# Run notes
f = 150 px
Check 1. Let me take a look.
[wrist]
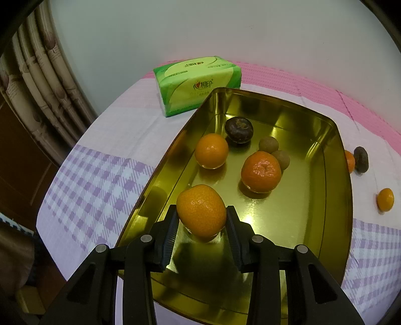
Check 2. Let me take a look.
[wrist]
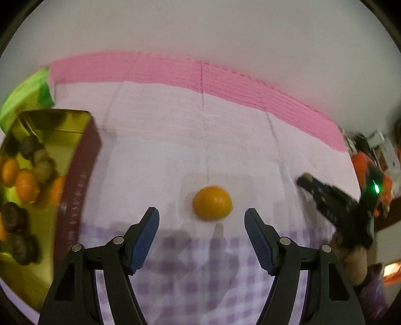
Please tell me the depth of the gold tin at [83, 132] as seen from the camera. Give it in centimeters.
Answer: 12.0 cm or so.
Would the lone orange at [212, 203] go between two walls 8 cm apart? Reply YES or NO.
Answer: YES.
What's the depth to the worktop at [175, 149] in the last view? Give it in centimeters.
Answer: The worktop at [175, 149] in the last view sits about 20.0 cm away.
